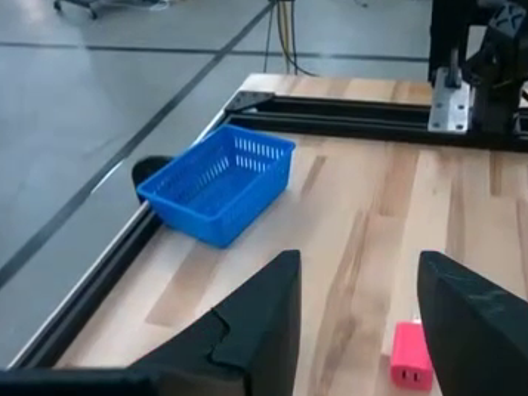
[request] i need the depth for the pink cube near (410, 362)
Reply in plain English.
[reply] 35.4 cm from the camera.
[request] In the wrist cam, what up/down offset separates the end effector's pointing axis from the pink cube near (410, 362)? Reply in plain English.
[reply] Go 18.7 cm down.
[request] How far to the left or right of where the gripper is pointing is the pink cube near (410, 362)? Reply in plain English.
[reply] About 5.8 cm right.
